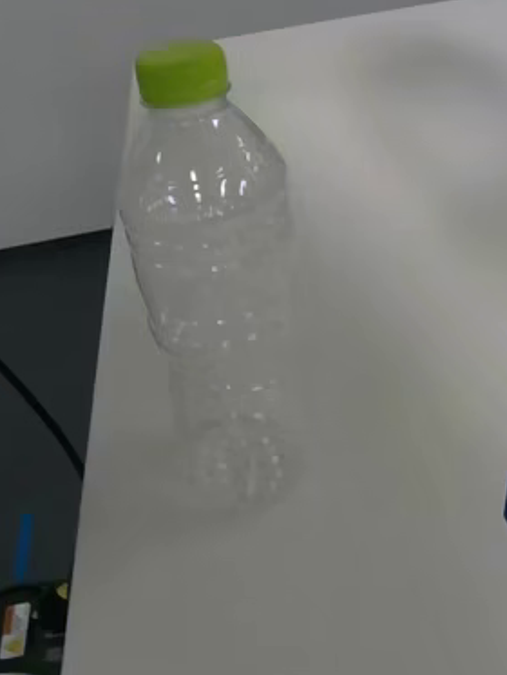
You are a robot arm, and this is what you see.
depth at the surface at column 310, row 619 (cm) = 28.5
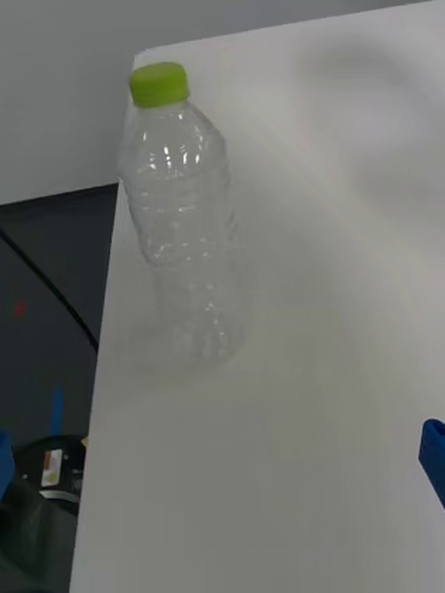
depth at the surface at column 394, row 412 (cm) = 35.2
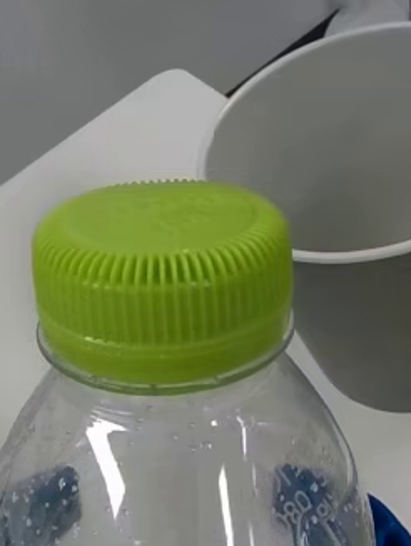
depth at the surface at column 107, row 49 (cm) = 179.5
